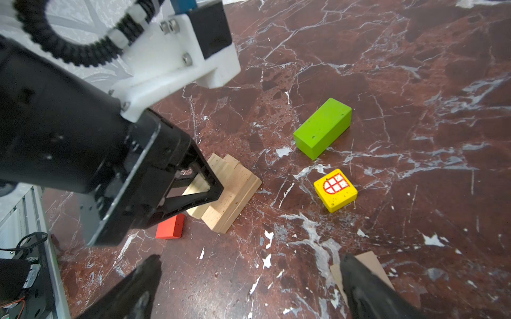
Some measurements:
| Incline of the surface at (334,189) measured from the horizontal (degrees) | 2 |
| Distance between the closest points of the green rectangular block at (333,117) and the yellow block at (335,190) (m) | 0.028 |
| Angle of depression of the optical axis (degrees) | 54 |
